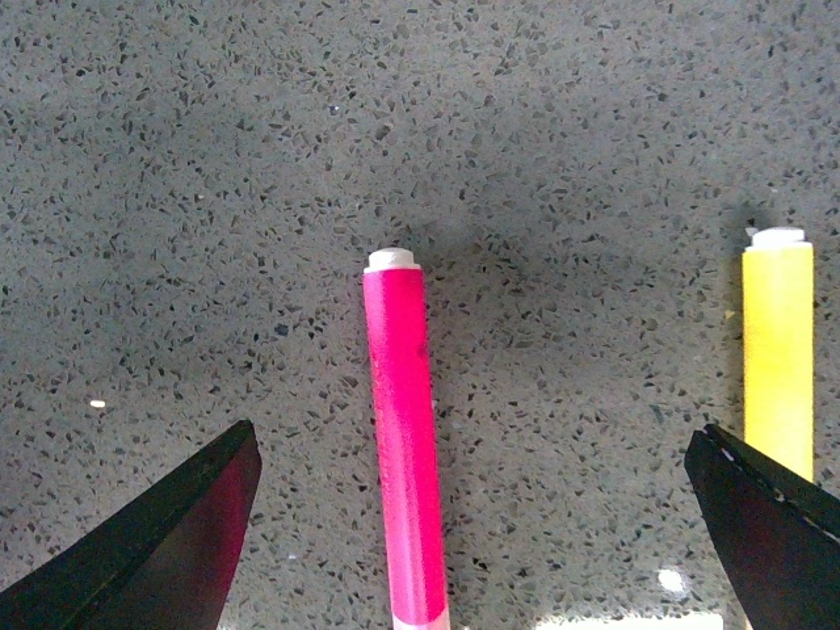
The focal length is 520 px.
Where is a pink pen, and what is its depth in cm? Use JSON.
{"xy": [395, 305], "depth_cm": 13.1}
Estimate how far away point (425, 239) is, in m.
0.14
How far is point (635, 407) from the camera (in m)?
0.14
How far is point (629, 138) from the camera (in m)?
0.14
